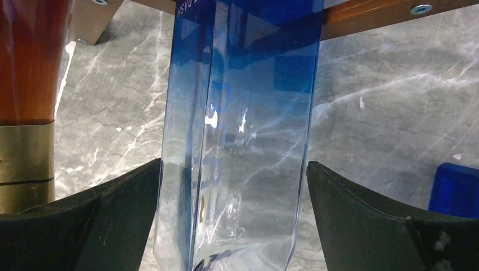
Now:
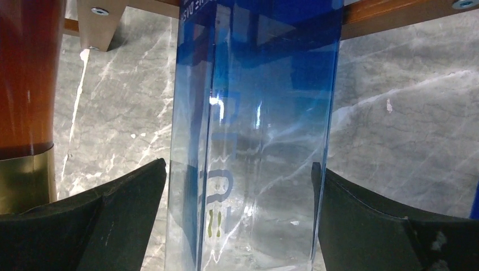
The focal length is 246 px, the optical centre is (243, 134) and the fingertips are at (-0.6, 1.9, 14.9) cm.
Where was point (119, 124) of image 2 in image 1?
[104, 117]
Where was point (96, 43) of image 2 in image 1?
[85, 36]
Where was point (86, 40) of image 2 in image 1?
[74, 32]
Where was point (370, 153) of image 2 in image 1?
[345, 146]
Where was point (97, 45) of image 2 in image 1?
[86, 38]
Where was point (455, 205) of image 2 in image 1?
[417, 192]
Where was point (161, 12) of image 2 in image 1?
[157, 6]
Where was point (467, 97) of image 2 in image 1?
[426, 97]
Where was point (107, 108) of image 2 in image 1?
[92, 101]
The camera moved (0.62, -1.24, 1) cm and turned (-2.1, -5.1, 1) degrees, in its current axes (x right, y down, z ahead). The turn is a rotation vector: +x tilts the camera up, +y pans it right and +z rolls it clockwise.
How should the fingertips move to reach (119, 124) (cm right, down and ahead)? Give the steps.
In image 1: (104, 117)
Lens distortion: small
Corrected for the turn = (104, 117) rotated by (2.1, 5.1, -1) degrees = (131, 111)
Shift in y = 111 - 124 = -13 px
Pixels from centre = 111 - 134 = -23 px
Depth = (focal length × move down - pixels from centre × move ahead) / shift = (246 × (-1.24) - (-23) × 1) / (-13) = (-305.04 - (-23)) / (-13) = -282.04 / (-13) = 21.7 cm
Right of the camera ≈ -11.1 cm
Down from the camera ≈ -0.9 cm
From the fingertips = (right, down, depth) - fingertips = (-11.1, -0.9, 21.7) - (-0.6, 1.9, 14.9) = (-10.5, -2.8, 6.8) cm
Between the fingers? no
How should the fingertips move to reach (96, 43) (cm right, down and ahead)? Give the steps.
In image 1: (85, 36)
Lens distortion: small
Corrected for the turn = (85, 36) rotated by (2.1, 5.1, -1) degrees = (111, 33)
Shift in x = 111 - 96 = 15 px
Pixels from centre = 111 - 243 = -132 px
Depth = (focal length × move right - pixels from centre × move ahead) / shift = (246 × 0.62 - (-132) × 1) / 15 = (152.52 - (-132)) / 15 = 284.52 / 15 = 19.0 cm
Right of the camera ≈ -11.6 cm
Down from the camera ≈ -7.1 cm
From the fingertips = (right, down, depth) - fingertips = (-11.6, -7.1, 19.0) - (-0.6, 1.9, 14.9) = (-11.0, -9.0, 4.1) cm
Between the fingers? no
